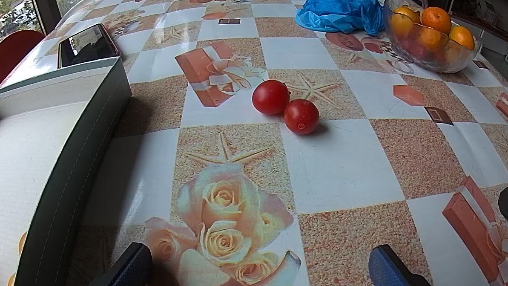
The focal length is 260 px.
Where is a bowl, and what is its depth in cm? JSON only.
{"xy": [424, 45], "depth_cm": 20.6}
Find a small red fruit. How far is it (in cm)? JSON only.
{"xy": [301, 114], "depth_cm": 14.9}
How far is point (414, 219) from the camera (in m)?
0.125
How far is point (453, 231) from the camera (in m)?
0.119
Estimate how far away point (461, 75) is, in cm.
23.8
